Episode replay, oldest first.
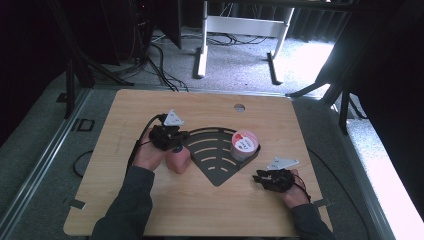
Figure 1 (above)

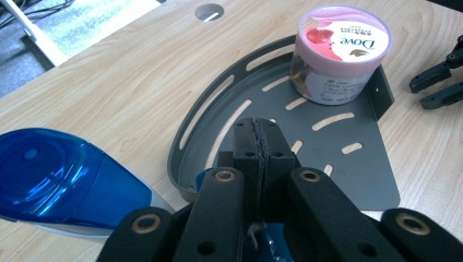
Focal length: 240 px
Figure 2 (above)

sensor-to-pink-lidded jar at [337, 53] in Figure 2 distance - 235 mm
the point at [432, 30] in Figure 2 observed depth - 353 mm
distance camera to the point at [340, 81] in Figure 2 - 249 mm
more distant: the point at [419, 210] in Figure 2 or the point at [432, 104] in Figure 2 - the point at [432, 104] in Figure 2
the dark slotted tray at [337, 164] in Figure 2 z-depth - 250 mm
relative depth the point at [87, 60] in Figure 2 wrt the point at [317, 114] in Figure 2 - 68 mm
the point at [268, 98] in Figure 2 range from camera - 298 mm
